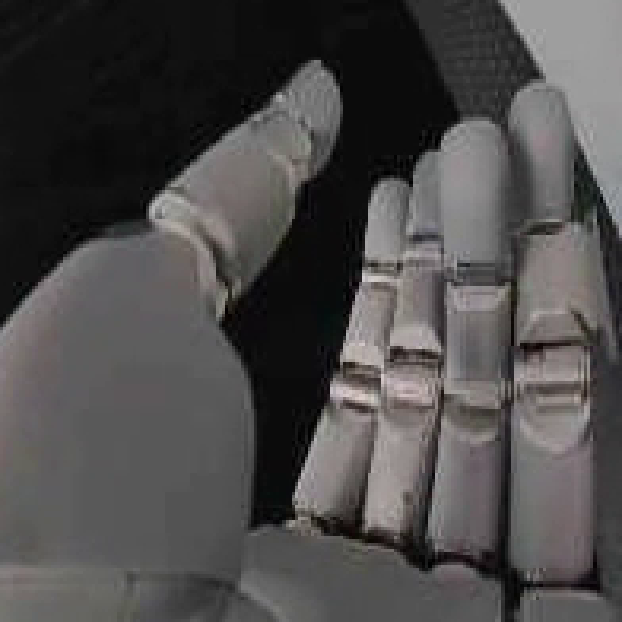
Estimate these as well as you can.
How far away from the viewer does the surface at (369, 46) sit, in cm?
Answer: Around 104.3 centimetres.
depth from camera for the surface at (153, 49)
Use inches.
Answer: Around 46.1 inches.
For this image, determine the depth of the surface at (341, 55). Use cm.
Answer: Around 104.8 centimetres.
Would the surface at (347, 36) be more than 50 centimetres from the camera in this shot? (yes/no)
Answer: Yes.
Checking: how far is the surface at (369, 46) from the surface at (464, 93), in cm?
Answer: Around 80.5 centimetres.
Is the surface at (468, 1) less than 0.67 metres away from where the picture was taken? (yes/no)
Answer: Yes.
